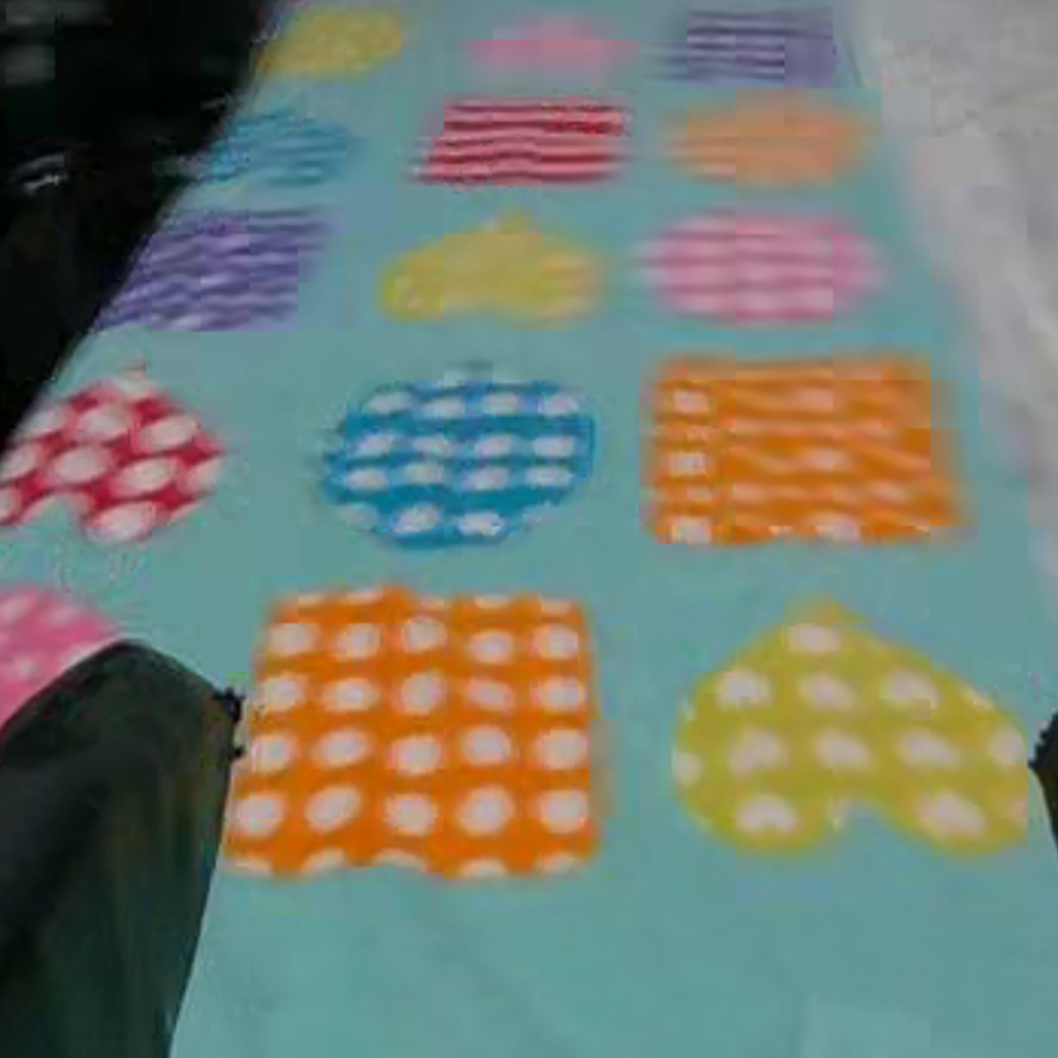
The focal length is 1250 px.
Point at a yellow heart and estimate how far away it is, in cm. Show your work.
Pixel: (828, 719)
Edge pixels: (679, 728), (1016, 728)
Span in pixels = 1016 − 679 = 337 px
Actual span ≈ 12.3 cm
Depth = focal length × actual span ÷ span in pixels = 1250 × 12.3 ÷ 337 = 45.6 cm
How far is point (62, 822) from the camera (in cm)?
7.1
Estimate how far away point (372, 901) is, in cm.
41.4
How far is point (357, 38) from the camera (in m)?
0.966
